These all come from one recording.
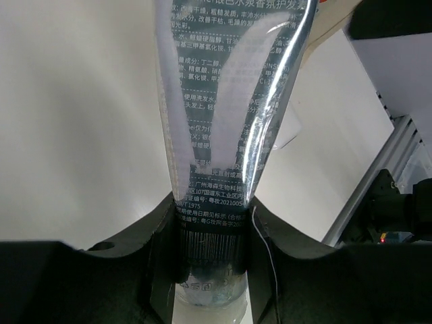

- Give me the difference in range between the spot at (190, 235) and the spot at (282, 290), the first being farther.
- The spot at (190, 235) is 5.4 centimeters farther back.
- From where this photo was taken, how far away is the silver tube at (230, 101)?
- Approximately 10.6 centimeters.
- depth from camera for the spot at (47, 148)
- 23.6 centimeters.
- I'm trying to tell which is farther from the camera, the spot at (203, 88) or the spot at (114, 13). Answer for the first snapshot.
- It's the spot at (114, 13).
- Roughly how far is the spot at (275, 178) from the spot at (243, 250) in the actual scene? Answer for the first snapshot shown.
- 26.3 centimeters
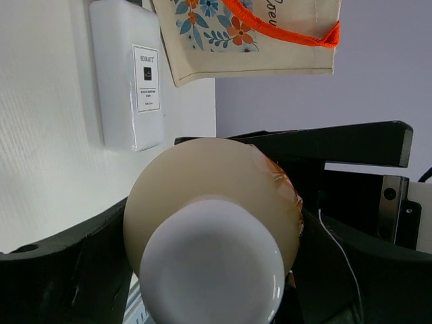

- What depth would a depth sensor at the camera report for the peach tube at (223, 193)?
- Roughly 9.3 centimeters from the viewpoint.
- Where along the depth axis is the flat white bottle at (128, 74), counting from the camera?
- Roughly 28.6 centimeters.
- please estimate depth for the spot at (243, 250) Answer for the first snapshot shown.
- 11.9 centimeters.
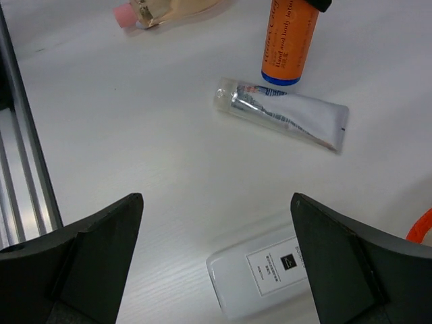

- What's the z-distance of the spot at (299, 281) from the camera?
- Somewhere near 29.6 centimeters.
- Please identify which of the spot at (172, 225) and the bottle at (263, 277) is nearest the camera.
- The bottle at (263, 277) is closest.
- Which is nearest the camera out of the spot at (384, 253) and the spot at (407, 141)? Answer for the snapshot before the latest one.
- The spot at (384, 253), by the look of it.
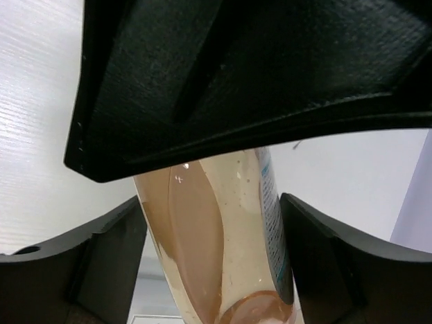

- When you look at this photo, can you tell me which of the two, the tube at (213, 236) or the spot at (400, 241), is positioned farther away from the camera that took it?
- The spot at (400, 241) sits farther back.
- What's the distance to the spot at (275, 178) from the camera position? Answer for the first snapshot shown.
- Close to 37.1 centimeters.
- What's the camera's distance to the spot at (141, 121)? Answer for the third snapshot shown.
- Approximately 40.7 centimeters.
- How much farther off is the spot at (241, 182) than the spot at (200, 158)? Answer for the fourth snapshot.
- Roughly 3.3 centimeters farther from the camera.
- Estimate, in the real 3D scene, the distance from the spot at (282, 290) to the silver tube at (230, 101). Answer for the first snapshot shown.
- Straight line: 7.2 centimeters.
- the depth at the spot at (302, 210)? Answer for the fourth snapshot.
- Roughly 11.4 centimeters from the viewpoint.
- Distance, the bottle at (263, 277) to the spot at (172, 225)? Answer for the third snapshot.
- 13.8 centimeters
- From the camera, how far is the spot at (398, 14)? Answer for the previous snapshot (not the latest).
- Depth: 44.5 centimeters.
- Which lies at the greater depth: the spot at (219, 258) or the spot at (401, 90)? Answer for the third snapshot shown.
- I'd go with the spot at (401, 90).
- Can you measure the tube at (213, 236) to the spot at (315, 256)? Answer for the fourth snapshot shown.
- Approximately 3.7 centimeters.
